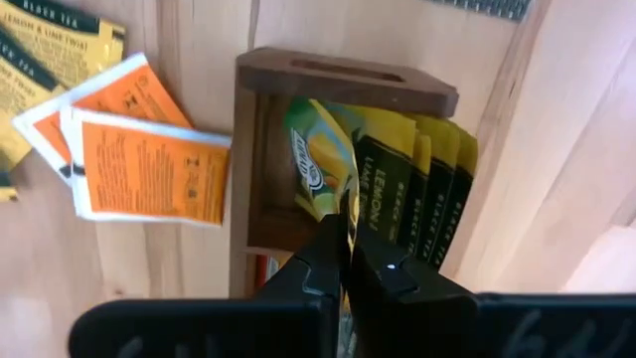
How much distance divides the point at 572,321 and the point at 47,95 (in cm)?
21.2

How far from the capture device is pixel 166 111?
16.3cm

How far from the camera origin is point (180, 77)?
0.162 metres

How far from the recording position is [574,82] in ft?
0.516

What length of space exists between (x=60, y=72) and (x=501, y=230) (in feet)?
0.834

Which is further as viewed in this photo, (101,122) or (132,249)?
(132,249)

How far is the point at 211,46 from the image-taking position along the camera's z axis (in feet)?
0.509

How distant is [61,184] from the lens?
0.191m

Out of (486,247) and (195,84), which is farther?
(486,247)

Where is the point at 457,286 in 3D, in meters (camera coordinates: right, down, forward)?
(0.028, 0.021, 0.063)

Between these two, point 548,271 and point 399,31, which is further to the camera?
point 548,271

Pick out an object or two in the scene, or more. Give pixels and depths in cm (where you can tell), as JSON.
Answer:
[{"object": "yellow sachet", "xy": [323, 163]}, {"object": "wooden tray", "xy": [342, 82], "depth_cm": 10.1}]

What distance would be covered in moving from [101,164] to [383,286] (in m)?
0.163

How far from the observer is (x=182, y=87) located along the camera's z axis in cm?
16.4

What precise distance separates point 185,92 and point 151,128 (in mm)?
25

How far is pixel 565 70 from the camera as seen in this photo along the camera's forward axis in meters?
0.155

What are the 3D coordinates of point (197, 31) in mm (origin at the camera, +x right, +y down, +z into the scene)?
(-56, -70, 153)

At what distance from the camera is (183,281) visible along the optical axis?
0.222m
